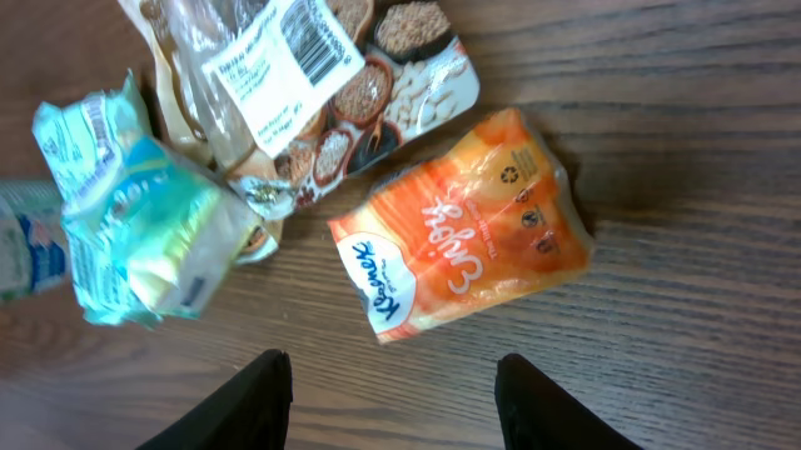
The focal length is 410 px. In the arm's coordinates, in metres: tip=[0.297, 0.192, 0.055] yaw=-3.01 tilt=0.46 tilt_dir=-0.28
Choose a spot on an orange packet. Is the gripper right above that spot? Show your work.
Orange packet: pixel (466, 238)
Spot straight below the gripper: (444, 308)
Error right in the picture ≈ 0.005 m
Error up in the picture ≈ 0.024 m
Picture right, in the arm's axes = (cos(yaw), sin(yaw)) = (cos(-3.01), sin(-3.01)) = (-0.991, -0.131)
Picture up, in the arm's axes = (-sin(yaw), cos(yaw)) = (0.131, -0.991)
Move = error right × picture right + error up × picture up = 0.005 × (-0.991, -0.131) + 0.024 × (0.131, -0.991) = (-0.002, -0.024) m
Target = tip + move = (0.297, 0.192) + (-0.002, -0.024) = (0.295, 0.168) m
Distance to move = √((-0.002)² + (-0.024)²) = 0.024 m
Lined up (within 0.02 m)? 0.024 ≥ 0.02, so no
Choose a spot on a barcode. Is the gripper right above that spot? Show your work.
Barcode: pixel (318, 56)
Spot straight below the gripper: (444, 308)
Error right in the picture ≈ -0.038 m
Error up in the picture ≈ 0.075 m
Picture right, in the arm's axes = (cos(yaw), sin(yaw)) = (cos(-3.01), sin(-3.01)) = (-0.991, -0.131)
Picture up, in the arm's axes = (-sin(yaw), cos(yaw)) = (0.131, -0.991)
Move = error right × picture right + error up × picture up = -0.038 × (-0.991, -0.131) + 0.075 × (0.131, -0.991) = (0.047, -0.069) m
Target = tip + move = (0.297, 0.192) + (0.047, -0.069) = (0.344, 0.123) m
Distance to move = √(0.047² + (-0.069)²) = 0.083 m
Lined up (within 0.02 m)? 0.083 ≥ 0.02, so no
